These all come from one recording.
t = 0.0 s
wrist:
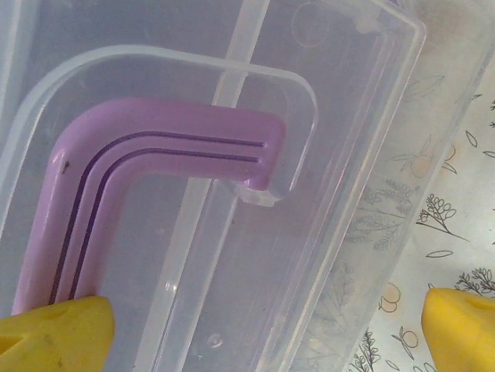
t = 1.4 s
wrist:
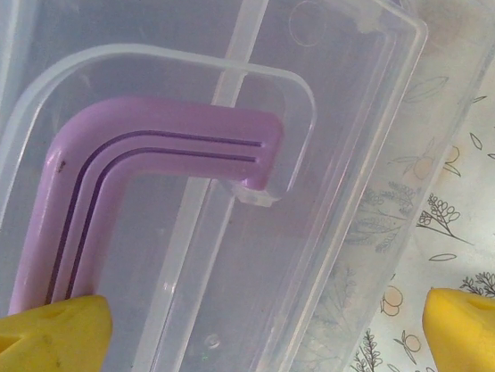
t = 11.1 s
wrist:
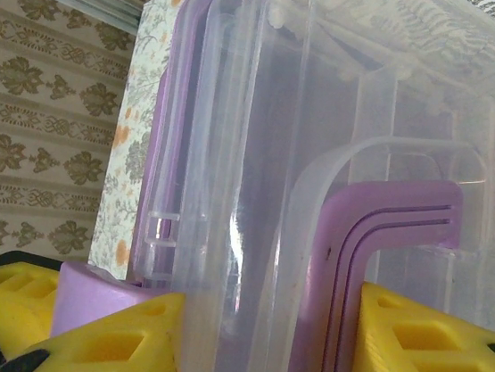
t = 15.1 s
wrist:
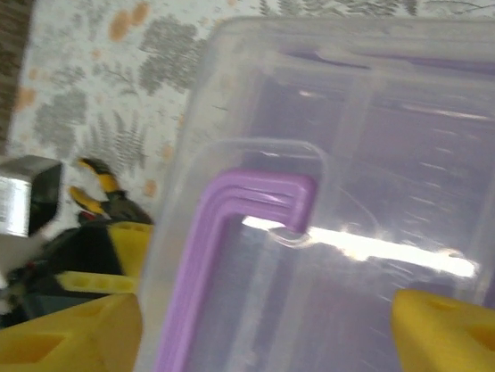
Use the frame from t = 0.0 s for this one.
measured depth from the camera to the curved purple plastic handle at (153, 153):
9 centimetres.
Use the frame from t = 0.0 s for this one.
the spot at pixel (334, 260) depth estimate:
18 centimetres.
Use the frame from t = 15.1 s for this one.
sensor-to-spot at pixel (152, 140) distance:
37 centimetres.
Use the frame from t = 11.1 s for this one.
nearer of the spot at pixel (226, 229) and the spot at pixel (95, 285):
The spot at pixel (226, 229).
